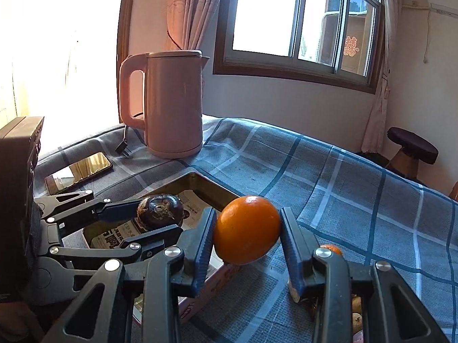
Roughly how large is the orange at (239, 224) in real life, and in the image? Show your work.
Real span ≈ 3.3 cm
Edge pixels: (223, 208), (267, 252)
Span in the image = √((267 − 223)² + (252 − 208)²) = 62 px
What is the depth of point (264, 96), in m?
1.35
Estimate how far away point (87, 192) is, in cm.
15.7
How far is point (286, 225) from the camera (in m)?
0.10
